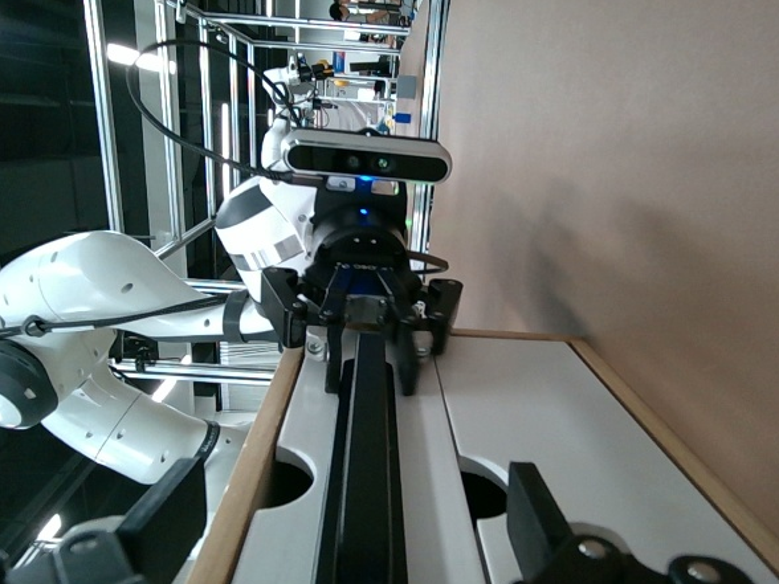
the bar at (x=370, y=484) L-R distance from jaws = Right 0.1 inches
